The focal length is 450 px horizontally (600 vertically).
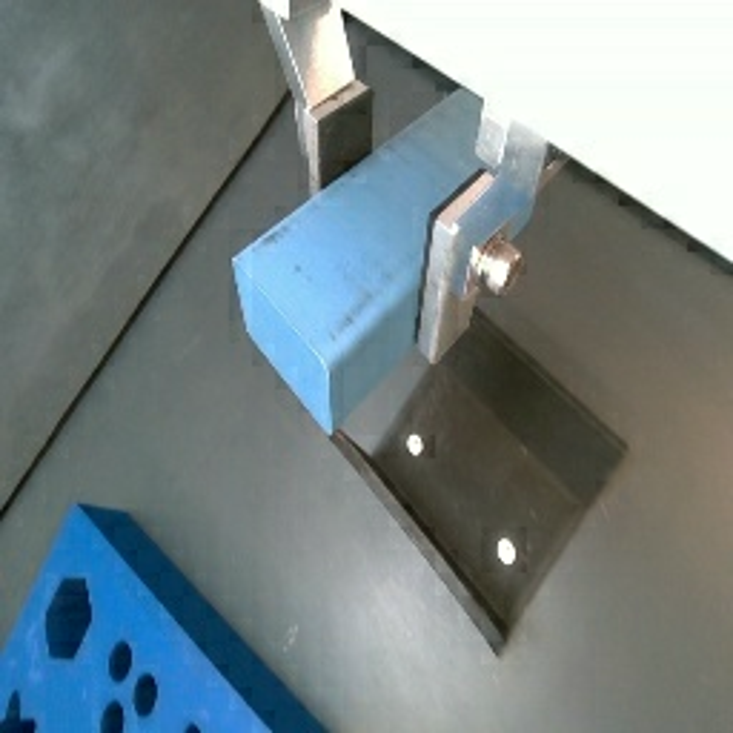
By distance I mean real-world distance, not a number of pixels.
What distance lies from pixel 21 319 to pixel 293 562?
299 mm

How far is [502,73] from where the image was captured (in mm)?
73

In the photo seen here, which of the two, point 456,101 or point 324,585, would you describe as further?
point 324,585

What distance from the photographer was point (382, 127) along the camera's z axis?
393 millimetres

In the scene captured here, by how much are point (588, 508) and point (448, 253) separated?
8.05 inches

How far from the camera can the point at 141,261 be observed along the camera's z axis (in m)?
0.419

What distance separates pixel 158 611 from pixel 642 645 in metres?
0.291

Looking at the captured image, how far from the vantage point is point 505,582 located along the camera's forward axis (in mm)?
269

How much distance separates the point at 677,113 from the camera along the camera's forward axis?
56mm

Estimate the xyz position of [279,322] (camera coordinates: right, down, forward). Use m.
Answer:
(-0.023, -0.010, 0.129)

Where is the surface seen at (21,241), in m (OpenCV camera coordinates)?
(-0.293, -0.083, 0.386)

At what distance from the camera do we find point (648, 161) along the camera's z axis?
61mm

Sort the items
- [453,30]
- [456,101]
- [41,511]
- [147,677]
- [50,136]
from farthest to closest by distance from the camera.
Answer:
[41,511] → [50,136] → [147,677] → [456,101] → [453,30]

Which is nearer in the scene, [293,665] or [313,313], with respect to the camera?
[313,313]

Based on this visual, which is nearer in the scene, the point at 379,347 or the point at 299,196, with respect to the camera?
the point at 379,347

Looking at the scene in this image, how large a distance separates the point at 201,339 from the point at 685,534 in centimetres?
36.9

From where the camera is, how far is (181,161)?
1.356 feet

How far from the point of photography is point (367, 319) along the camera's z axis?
0.410ft

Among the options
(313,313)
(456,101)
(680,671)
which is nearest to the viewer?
(313,313)

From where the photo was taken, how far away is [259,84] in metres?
0.421

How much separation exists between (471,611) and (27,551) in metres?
0.403

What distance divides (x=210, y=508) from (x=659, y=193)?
349 millimetres

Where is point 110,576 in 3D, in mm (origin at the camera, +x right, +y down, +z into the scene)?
(-172, 108, 309)
